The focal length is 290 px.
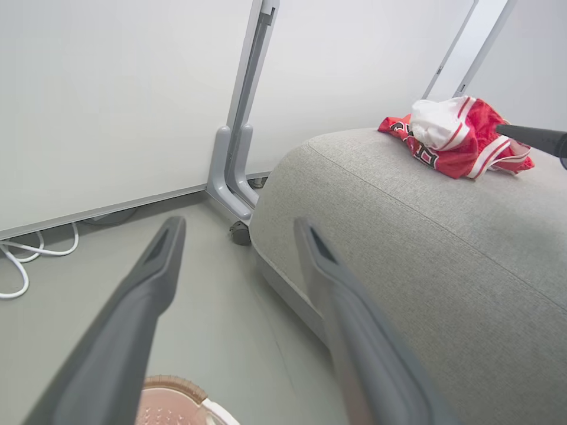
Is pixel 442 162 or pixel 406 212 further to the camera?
pixel 442 162

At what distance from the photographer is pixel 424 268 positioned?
0.357 m

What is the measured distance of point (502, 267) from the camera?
0.327 meters

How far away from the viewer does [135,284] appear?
7.2cm

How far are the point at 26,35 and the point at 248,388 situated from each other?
60.8 cm

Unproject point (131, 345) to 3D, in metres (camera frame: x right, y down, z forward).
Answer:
(-0.033, 0.029, 0.060)

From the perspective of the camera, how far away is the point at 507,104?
48.38 inches

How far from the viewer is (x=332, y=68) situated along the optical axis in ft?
2.740

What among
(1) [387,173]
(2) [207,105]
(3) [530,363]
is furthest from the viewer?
(2) [207,105]

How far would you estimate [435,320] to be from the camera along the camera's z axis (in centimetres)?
35.4

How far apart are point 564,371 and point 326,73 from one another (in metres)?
0.786

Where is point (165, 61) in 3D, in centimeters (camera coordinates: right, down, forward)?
(-21.0, -27.2, 48.9)

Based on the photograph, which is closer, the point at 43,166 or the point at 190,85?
the point at 43,166

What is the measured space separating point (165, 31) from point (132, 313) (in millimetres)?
539

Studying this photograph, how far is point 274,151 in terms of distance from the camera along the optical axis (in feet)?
2.929

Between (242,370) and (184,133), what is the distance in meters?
0.480

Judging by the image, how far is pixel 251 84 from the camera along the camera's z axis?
26.19 inches

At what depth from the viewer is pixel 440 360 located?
35.7 centimetres

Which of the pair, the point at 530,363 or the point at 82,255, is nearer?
the point at 530,363

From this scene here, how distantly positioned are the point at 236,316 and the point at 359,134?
1.345ft

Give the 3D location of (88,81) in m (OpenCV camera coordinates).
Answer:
(-0.307, -0.208, 0.415)

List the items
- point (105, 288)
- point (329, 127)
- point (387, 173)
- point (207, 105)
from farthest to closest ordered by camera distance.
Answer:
point (329, 127), point (207, 105), point (105, 288), point (387, 173)

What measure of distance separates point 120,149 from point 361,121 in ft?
3.015
